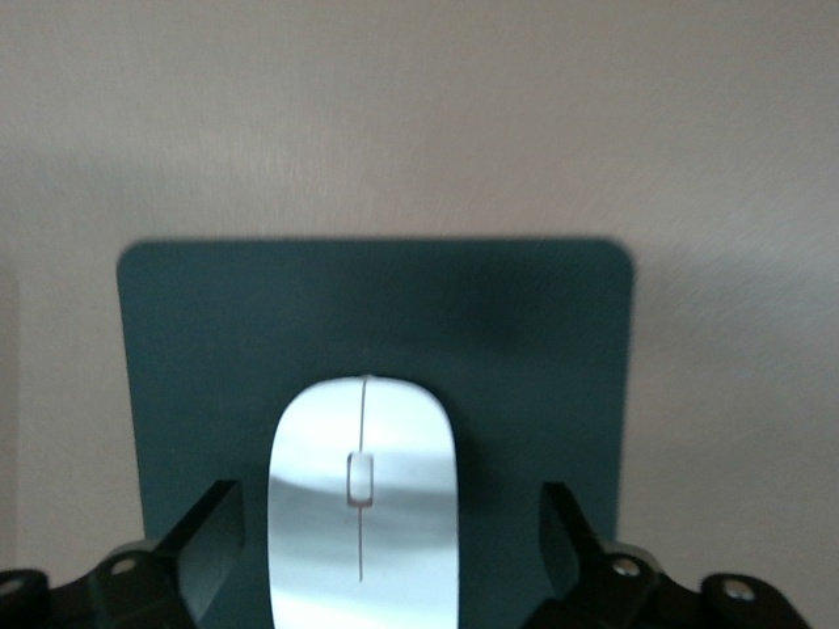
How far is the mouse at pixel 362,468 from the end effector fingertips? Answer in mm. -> 29 millimeters.
